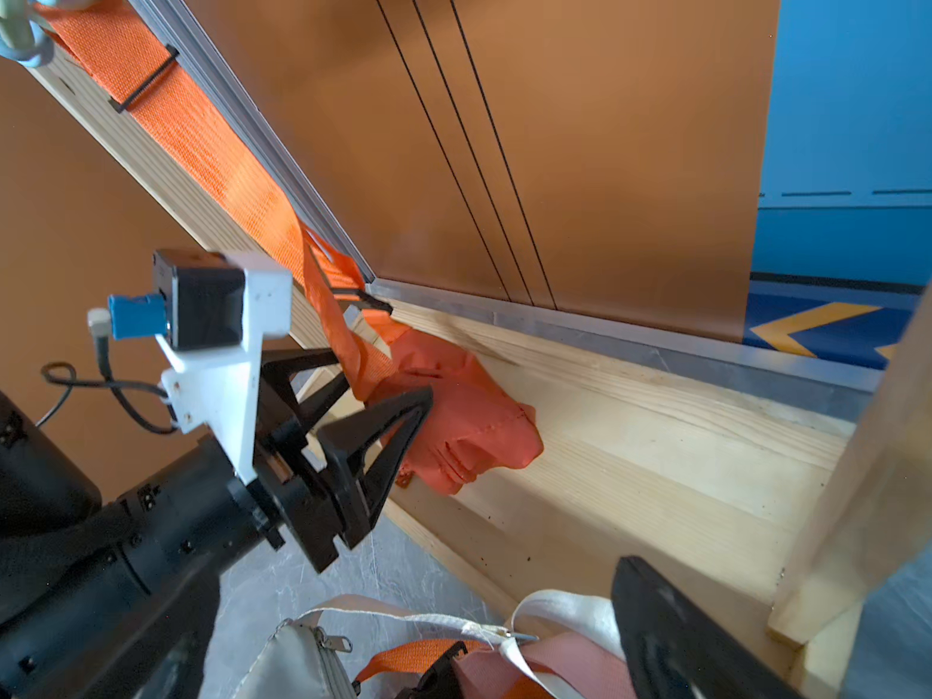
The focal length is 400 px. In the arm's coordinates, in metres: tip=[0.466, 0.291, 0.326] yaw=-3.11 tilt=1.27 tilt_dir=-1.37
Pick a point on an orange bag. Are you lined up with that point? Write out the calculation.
Orange bag: at (470, 423)
Where the gripper would land if lowered straight down: (592, 694)
Gap right in the image ≈ -0.021 m
Gap up in the image ≈ 0.116 m
Image right, in the arm's axes = (cos(yaw), sin(yaw)) = (cos(-3.11), sin(-3.11)) = (-1.000, -0.032)
Image up, in the arm's axes = (-sin(yaw), cos(yaw)) = (0.032, -1.000)
Move = gap right × image right + gap up × image up = -0.021 × (-1.000, -0.032) + 0.116 × (0.032, -1.000) = (0.025, -0.115) m
Target = tip + move = (0.466, 0.291) + (0.025, -0.115) = (0.491, 0.176) m
Distance to move = √(0.025² + (-0.115)²) = 0.118 m
Lined up (within 0.02 m)? 0.118 ≥ 0.02, so no
